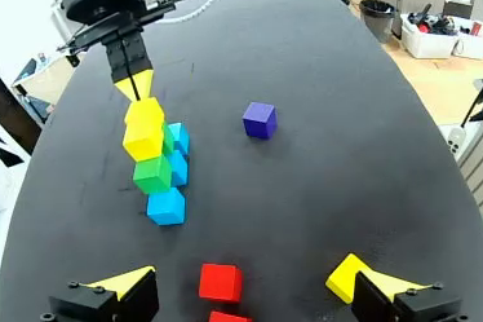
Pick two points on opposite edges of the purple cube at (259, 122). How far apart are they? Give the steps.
True span: about 4.1 cm
Endpoints: (257, 137), (262, 104)
Span in the image = sqrt((262 - 257)^2 + (137 - 104)^2) = 33 px
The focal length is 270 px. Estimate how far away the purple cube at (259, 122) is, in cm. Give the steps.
Depth = focal length * true span / span in the image = 270 * 4.1 / 33 = 33.5 cm
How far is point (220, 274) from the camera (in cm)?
22.1
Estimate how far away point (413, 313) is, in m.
0.063
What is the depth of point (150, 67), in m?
0.270
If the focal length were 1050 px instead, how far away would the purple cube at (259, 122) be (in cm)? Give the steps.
Depth = focal length * true span / span in the image = 1050 * 4.1 / 33 = 130.5 cm
